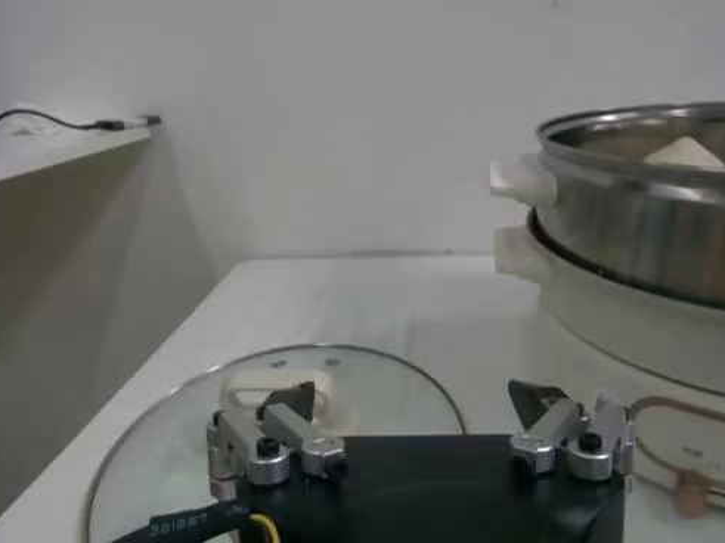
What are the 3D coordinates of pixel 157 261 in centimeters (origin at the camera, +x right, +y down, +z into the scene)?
(-32.6, -1.5, 79.0)

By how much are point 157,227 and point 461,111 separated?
489 millimetres

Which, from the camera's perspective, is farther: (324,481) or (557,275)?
(557,275)

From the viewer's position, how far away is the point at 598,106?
610 mm

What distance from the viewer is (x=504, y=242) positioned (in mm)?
400

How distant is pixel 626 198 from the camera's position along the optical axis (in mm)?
265

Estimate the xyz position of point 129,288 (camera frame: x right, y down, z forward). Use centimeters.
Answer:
(-38.3, 2.8, 81.6)

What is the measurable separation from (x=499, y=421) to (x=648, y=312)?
16.5 centimetres

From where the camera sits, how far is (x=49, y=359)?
89.4 centimetres

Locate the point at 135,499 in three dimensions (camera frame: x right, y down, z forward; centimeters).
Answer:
(-16.5, 16.6, 35.7)

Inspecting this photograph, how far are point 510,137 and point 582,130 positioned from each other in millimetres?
232

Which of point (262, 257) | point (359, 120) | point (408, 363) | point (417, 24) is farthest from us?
point (262, 257)

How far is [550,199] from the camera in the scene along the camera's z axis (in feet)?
1.08

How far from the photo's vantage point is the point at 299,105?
26.31 inches

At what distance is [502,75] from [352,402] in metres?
0.45

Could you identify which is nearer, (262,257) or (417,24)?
(417,24)

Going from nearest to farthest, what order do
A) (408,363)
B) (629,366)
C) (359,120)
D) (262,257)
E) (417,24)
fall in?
(629,366) → (408,363) → (417,24) → (359,120) → (262,257)

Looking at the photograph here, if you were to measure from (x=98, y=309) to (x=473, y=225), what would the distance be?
2.088ft

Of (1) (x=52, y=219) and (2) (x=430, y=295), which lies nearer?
(2) (x=430, y=295)

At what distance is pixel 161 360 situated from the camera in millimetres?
530

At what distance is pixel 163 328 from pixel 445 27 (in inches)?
25.27

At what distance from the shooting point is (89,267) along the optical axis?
0.81 meters

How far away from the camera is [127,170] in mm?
736
